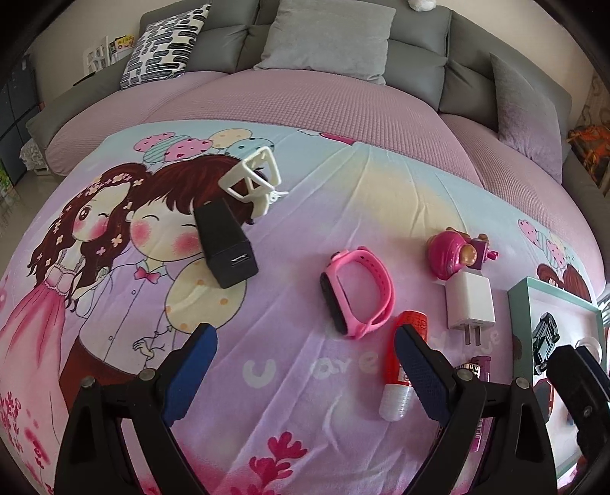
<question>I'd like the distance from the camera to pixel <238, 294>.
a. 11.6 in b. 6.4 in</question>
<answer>b. 6.4 in</answer>
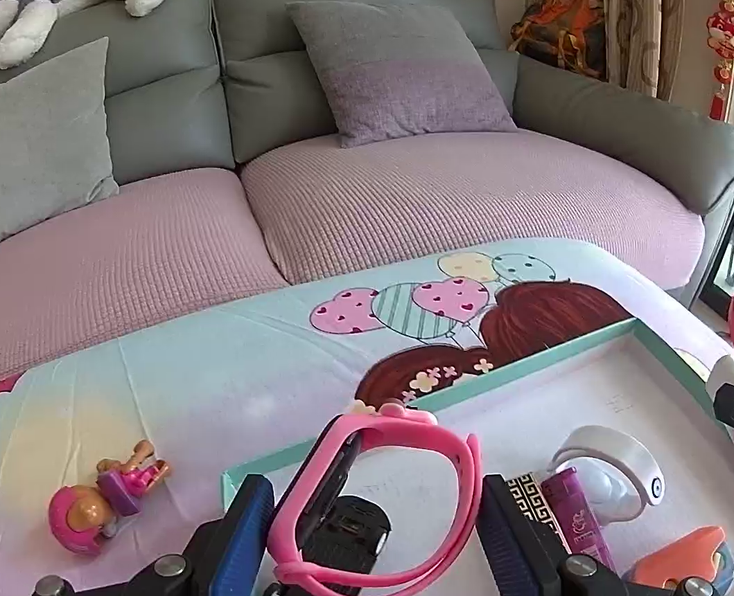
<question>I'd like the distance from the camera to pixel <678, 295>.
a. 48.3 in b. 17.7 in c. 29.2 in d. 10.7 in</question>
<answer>c. 29.2 in</answer>
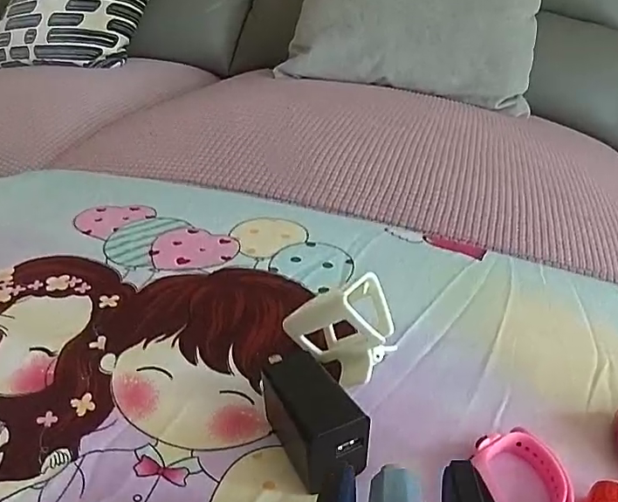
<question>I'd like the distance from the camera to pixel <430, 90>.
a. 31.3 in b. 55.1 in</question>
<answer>a. 31.3 in</answer>
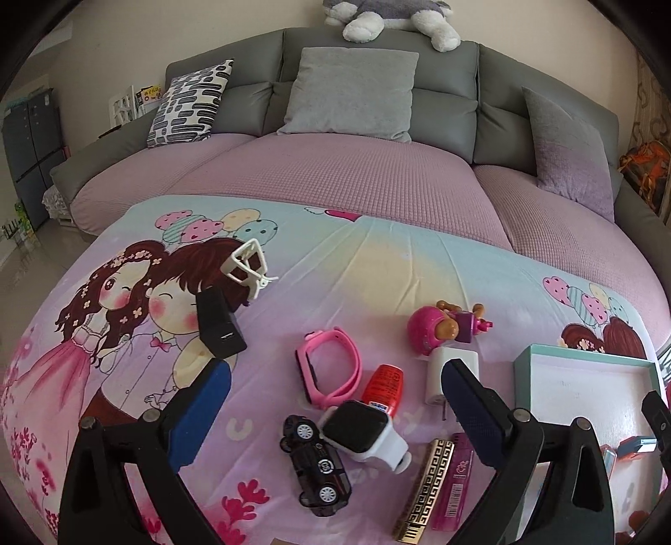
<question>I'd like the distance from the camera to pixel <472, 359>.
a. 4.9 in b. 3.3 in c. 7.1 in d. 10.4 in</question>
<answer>c. 7.1 in</answer>
